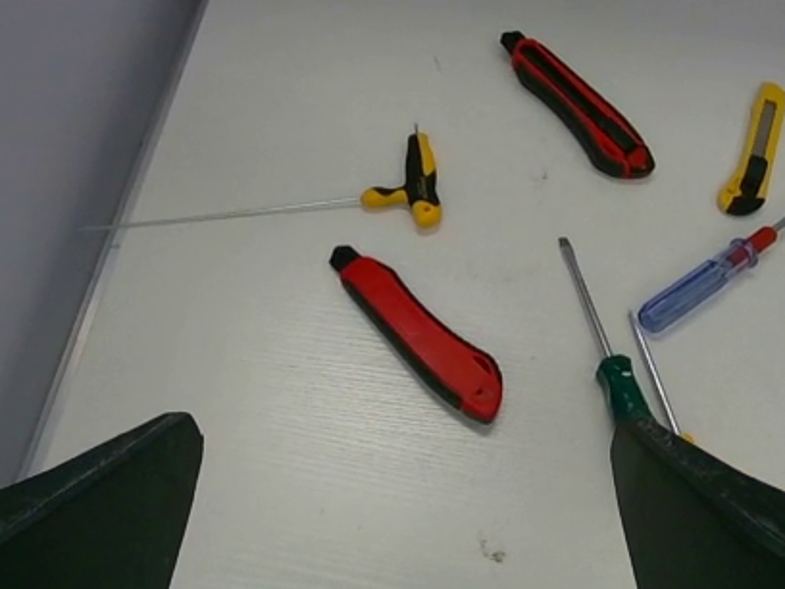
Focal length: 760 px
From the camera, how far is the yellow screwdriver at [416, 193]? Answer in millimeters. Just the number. 526
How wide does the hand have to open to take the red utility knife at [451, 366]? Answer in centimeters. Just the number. 3.2
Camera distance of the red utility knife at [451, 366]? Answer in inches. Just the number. 18.6
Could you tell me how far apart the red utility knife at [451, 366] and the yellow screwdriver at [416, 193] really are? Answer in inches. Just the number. 5.2
